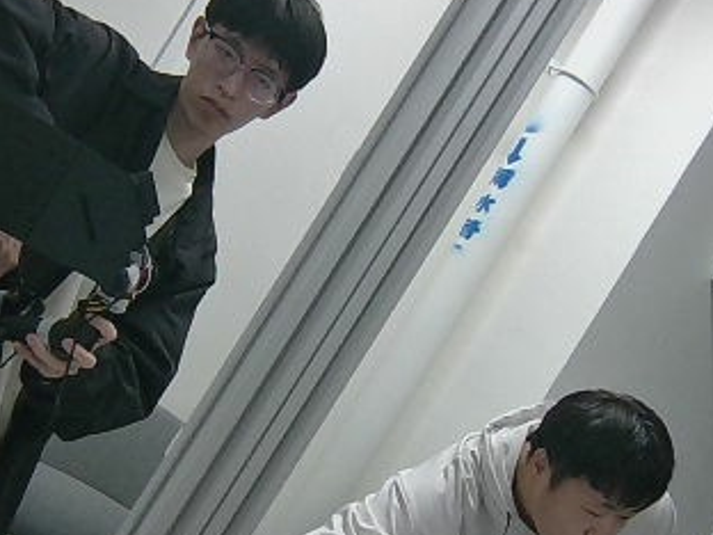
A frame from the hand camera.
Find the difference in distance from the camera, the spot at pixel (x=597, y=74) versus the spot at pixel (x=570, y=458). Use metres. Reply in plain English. The distance from the camera to the spot at pixel (x=597, y=74) exceeds that to the spot at pixel (x=570, y=458) by 1.40 m.
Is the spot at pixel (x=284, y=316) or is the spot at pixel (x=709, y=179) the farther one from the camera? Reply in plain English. Between the spot at pixel (x=284, y=316) and the spot at pixel (x=709, y=179), the greater distance from the camera belongs to the spot at pixel (x=709, y=179).
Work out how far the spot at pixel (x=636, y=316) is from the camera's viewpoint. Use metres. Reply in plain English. The distance between the lens and the spot at pixel (x=636, y=316) is 2.64 m.
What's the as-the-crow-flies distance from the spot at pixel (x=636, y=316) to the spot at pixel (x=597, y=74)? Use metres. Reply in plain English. The 3D distance between the spot at pixel (x=636, y=316) and the spot at pixel (x=597, y=74) comes to 0.63 m.
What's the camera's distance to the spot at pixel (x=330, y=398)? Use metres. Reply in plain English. The depth of the spot at pixel (x=330, y=398) is 0.60 m.
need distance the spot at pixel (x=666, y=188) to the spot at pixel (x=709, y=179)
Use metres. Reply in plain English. The segment joining the spot at pixel (x=666, y=188) and the spot at pixel (x=709, y=179) has a length of 0.14 m.
